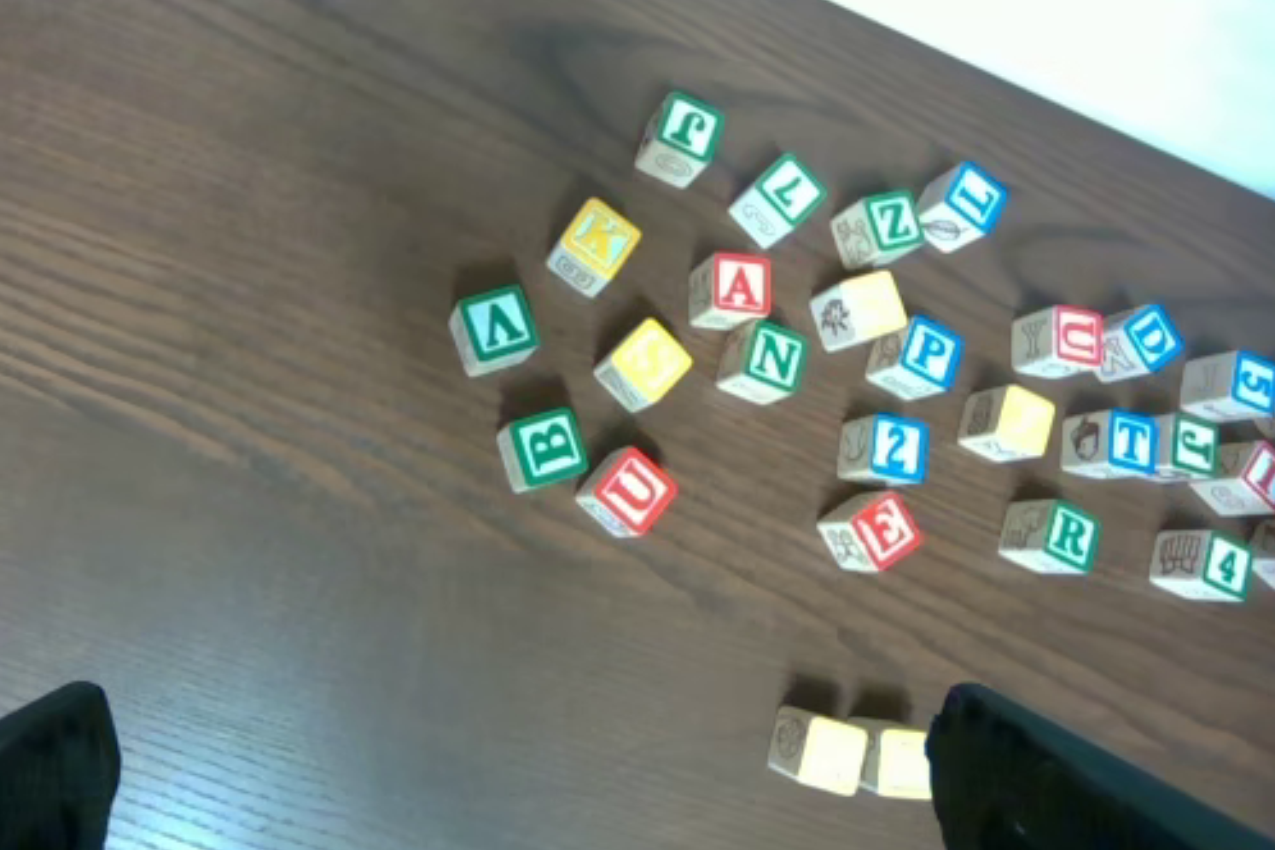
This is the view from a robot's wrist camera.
Pushing the blue-lettered block located at (915, 357) rightward: does that bring it nearer the image centre?
Options: yes | no
no
If a cursor that belongs on the wooden block located at (597, 244) sat on the blue-lettered block located at (915, 357) instead, which way would it be off, left or right?
Options: left | right
right
